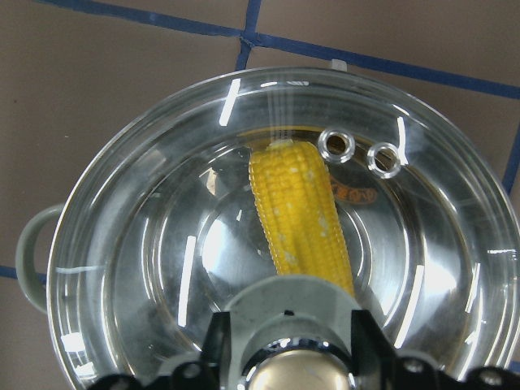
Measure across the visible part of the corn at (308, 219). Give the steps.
Actual span ≈ 4.8 cm
Endpoints: (264, 230), (337, 213)
Apparent span = √((337 − 264)² + (230 − 213)²) = 75 px
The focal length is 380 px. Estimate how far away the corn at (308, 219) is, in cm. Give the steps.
Depth = focal length × actual span ÷ apparent span = 380 × 4.8 ÷ 75 = 24.3 cm
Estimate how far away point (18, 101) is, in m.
0.317
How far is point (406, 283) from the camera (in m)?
0.265
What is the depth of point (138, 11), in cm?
30.2
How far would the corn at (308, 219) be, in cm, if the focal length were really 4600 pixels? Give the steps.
Depth = focal length × actual span ÷ apparent span = 4600 × 4.8 ÷ 75 = 294.4 cm
